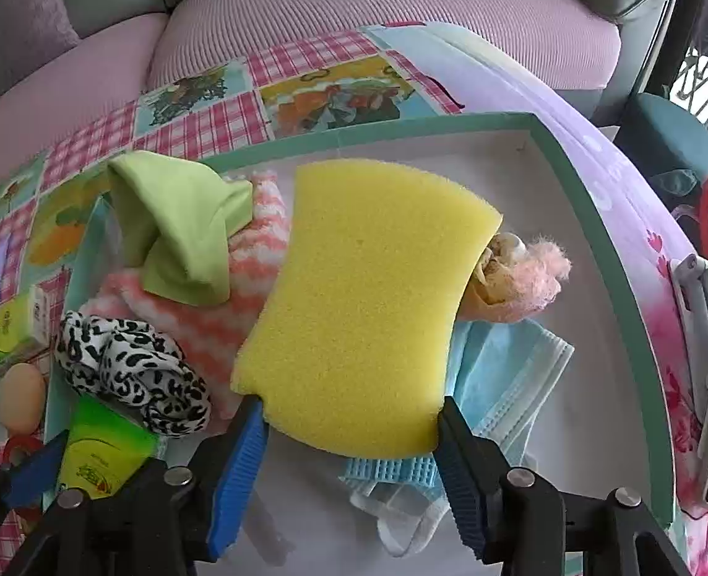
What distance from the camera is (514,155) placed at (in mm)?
215

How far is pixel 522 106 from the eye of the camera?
0.25m

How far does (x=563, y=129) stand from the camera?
24.2 cm

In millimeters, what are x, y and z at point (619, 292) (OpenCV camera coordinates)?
(126, 1, 149)

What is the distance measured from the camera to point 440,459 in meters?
0.10

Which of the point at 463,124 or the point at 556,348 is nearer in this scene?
the point at 556,348

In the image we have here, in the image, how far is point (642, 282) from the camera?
0.18 m

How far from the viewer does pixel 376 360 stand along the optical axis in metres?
0.11

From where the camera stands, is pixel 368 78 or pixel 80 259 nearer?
pixel 80 259

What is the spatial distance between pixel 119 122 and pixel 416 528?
16.59 inches

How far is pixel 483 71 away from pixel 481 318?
0.848 ft

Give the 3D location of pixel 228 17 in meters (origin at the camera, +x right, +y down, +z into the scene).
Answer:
(-0.180, -0.400, 0.433)

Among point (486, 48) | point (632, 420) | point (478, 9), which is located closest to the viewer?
point (632, 420)

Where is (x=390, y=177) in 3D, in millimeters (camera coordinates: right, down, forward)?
(13, -38, 126)

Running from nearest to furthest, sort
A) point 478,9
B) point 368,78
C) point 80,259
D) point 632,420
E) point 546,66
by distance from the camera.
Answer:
point 632,420 → point 80,259 → point 368,78 → point 478,9 → point 546,66

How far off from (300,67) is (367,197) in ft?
0.86

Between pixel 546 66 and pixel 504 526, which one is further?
pixel 546 66

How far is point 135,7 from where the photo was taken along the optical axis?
24.20 inches

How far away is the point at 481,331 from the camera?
149 mm

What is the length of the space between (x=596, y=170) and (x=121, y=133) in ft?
1.36

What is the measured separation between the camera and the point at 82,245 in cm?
19.7

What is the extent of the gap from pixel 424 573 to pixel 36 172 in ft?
1.62

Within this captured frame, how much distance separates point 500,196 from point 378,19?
1.132 feet
